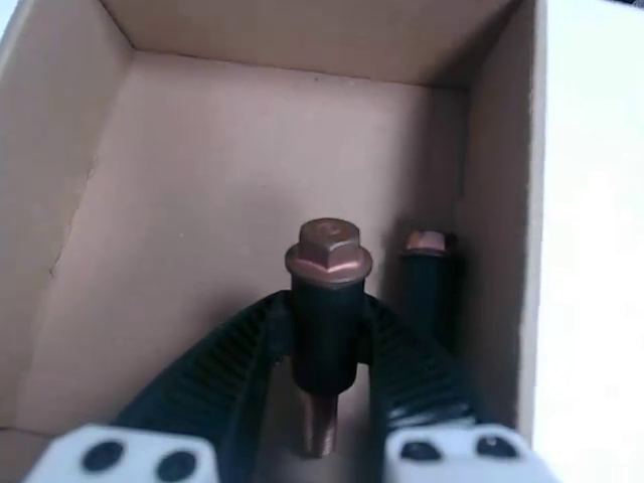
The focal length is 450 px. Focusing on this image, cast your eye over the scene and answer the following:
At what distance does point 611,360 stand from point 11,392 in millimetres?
214

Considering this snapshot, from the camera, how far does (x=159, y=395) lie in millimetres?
91

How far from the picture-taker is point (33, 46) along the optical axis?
0.16 meters

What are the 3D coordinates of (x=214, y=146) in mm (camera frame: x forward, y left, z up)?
(207, 53, 43)

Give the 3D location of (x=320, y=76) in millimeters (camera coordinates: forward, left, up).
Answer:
(218, 5, 79)

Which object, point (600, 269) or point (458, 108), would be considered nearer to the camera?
point (600, 269)

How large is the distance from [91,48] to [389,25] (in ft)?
0.42

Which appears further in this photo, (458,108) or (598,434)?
(458,108)

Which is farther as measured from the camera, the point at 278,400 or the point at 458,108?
the point at 458,108

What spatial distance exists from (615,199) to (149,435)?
0.17m

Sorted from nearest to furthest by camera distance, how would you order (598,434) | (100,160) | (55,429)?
(598,434)
(55,429)
(100,160)

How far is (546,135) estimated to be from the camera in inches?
6.90

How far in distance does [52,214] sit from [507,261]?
6.93 inches

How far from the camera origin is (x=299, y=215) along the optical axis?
0.20 m

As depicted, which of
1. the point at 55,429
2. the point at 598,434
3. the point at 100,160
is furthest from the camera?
the point at 100,160

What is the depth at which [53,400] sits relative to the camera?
0.570ft

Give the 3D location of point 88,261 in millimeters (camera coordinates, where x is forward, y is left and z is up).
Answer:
(191, 102, -8)

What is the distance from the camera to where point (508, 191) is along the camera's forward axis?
16.4cm

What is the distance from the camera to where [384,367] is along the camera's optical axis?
0.10m

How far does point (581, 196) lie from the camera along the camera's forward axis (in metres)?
0.17

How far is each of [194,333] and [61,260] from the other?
0.07 metres

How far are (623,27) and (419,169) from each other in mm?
102

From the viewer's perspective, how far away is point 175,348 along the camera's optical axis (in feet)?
0.59
